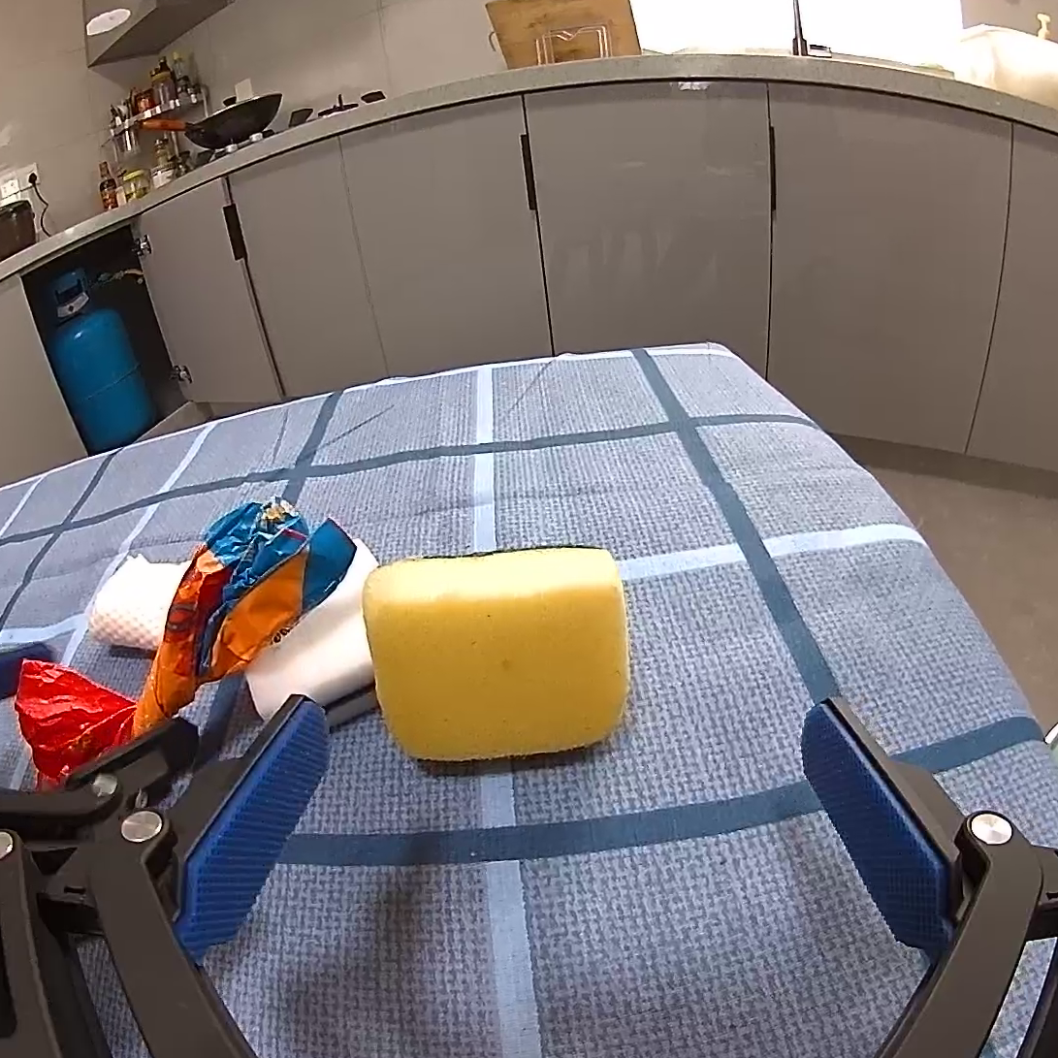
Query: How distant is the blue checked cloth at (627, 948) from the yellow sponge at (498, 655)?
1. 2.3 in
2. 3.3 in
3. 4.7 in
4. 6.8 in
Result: 2
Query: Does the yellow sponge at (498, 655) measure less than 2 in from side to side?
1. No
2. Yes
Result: 1
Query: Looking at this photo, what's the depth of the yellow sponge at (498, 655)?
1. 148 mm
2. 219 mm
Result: 1
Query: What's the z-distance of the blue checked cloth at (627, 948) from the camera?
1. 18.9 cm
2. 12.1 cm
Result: 2
